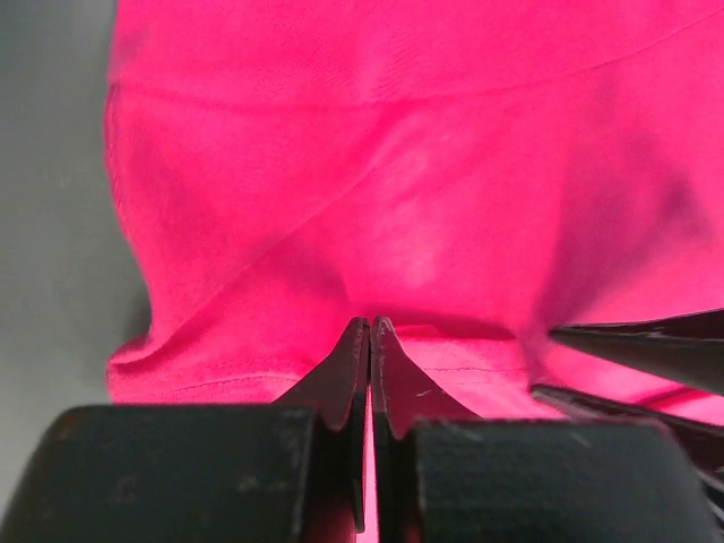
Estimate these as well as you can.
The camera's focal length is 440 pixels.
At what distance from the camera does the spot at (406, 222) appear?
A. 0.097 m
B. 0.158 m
B. 0.158 m
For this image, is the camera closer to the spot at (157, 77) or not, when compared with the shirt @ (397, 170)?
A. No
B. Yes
B. Yes
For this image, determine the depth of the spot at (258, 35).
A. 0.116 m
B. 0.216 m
A. 0.116 m
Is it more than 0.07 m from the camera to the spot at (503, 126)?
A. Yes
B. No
A. Yes
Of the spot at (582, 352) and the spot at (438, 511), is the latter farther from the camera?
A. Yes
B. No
B. No
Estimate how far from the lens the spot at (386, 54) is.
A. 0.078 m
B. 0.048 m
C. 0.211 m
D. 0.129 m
D. 0.129 m
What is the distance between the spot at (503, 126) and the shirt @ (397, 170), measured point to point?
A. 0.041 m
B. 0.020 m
A. 0.041 m
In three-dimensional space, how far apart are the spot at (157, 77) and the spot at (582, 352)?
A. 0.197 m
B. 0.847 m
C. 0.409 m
A. 0.197 m
